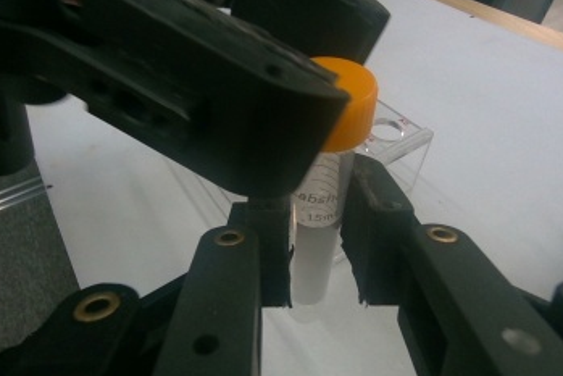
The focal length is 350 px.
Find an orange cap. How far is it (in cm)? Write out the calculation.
Position in the image: (355, 81)
Opposite edges: (344, 61), (353, 147)
Span in the image = √((353 − 344)² + (147 − 61)²) = 86 px
Real span ≈ 1.7 cm
Depth = focal length × real span / span in the image = 350 × 1.7 / 86 = 6.9 cm
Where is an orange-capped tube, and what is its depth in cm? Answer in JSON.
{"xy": [320, 194], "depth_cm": 8.5}
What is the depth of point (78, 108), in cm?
29.9
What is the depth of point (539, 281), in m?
0.196
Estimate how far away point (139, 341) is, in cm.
5.9
